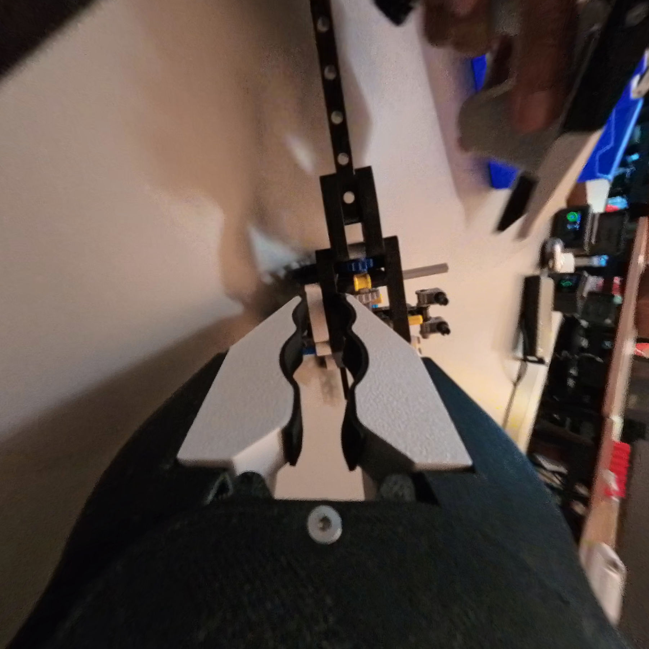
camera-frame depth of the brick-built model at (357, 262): 14.2cm
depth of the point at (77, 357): 11.3cm
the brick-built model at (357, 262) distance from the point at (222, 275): 6.8cm
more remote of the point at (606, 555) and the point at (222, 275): the point at (606, 555)
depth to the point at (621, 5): 10.0cm
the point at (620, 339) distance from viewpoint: 142.5cm
